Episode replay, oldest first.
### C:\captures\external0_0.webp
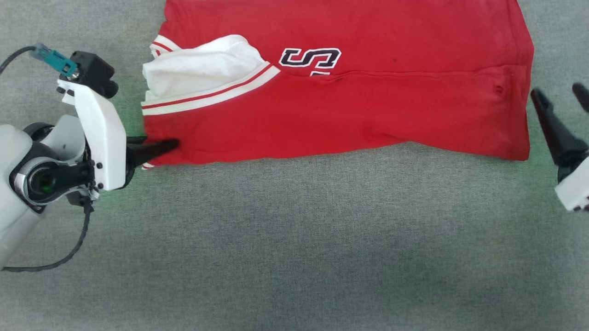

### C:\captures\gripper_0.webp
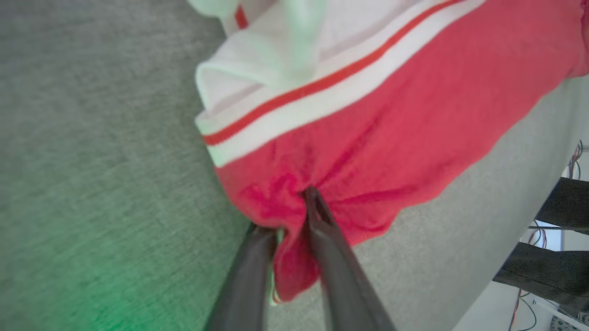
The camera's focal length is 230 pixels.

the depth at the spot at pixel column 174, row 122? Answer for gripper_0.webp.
It's 80 millimetres away.
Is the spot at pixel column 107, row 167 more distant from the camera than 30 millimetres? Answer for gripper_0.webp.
yes
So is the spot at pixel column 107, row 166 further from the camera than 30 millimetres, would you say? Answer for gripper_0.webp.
yes
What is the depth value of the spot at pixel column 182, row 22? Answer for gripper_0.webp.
That's 79 millimetres.
